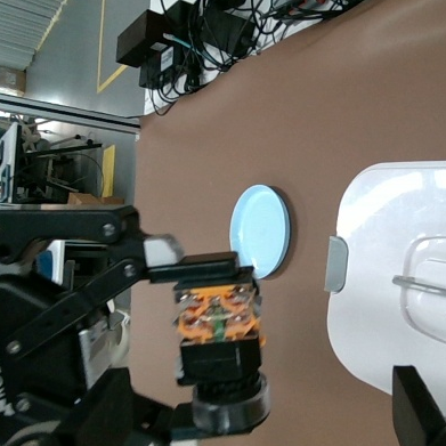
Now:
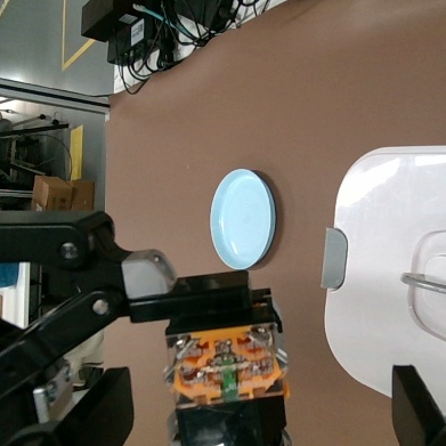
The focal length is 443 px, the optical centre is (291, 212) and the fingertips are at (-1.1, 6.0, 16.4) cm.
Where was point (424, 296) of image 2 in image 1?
[414, 296]
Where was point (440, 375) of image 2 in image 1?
[427, 369]
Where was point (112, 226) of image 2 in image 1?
[138, 216]
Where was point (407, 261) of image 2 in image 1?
[400, 266]
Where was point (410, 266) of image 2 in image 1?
[401, 270]
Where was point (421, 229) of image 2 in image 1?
[412, 237]
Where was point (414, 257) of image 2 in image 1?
[406, 261]
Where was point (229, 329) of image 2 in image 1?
[218, 287]
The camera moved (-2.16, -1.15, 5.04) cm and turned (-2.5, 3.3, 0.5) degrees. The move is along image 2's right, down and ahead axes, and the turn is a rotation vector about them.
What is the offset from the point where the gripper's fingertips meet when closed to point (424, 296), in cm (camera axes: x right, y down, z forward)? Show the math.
In image 1: (414, 296)
Lens distortion: small
Corrected for the turn = (414, 296) rotated by (2.5, -3.3, -0.5) degrees = (387, 274)
Parallax in x = 387 − 424 = -37 px
Pixels from centre = 387 − 291 = 96 px
Depth = (focal length × move right − pixels from centre × move ahead) / parallax = (443 × (-2.16) − 96 × 5.04) / (-37) = (-956.88 − 483.84) / (-37) = -1440.72 / (-37) = 38.9 cm
Right of the camera = (x − centre x) × depth / focal length = (424 − 291) × 38.9 / 443 = 11.7 cm
Down from the camera = (y − centre y) × depth / focal length = (296 − 212) × 38.9 / 443 = 7.4 cm
Offset = (right, down, depth) − fingertips = (11.7, 7.4, 38.9) − (-1.1, 6.0, 16.4) = (12.8, 1.4, 22.5) cm
Would the fingertips close on that exact spot? no
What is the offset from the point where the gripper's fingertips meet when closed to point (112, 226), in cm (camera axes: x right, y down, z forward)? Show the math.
In image 1: (138, 216)
Lens distortion: small
Corrected for the turn = (138, 216) rotated by (2.5, -3.3, -0.5) degrees = (109, 198)
Parallax in y = 198 − 226 = -28 px
Pixels from centre = 198 − 212 = -14 px
Depth = (focal length × move down − pixels from centre × move ahead) / parallax = (443 × (-1.15) − (-14) × 5.04) / (-28) = (-509.45 − (-70.56)) / (-28) = -438.89 / (-28) = 15.7 cm
Right of the camera = (x − centre x) × depth / focal length = (112 − 291) × 15.7 / 443 = -6.3 cm
Down from the camera = (y − centre y) × depth / focal length = (226 − 212) × 15.7 / 443 = 0.5 cm
Offset = (right, down, depth) − fingertips = (-6.3, 0.5, 15.7) − (-1.1, 6.0, 16.4) = (-5.2, -5.5, -0.7) cm
Would the fingertips close on that exact spot? no
